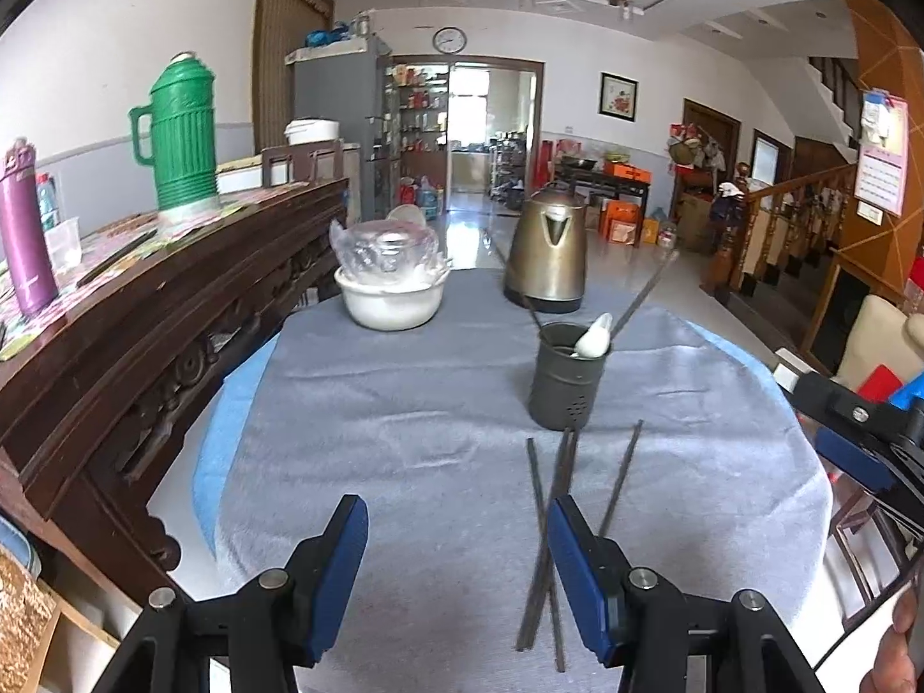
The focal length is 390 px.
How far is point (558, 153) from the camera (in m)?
3.749
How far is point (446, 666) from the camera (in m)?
0.232
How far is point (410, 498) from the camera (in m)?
0.355
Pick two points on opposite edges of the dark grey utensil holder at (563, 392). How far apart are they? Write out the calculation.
Real span: about 12.4 cm
Edges: (555, 430), (579, 324)
Apparent span = sqrt((579 - 555)^2 + (430 - 324)^2) = 109 px
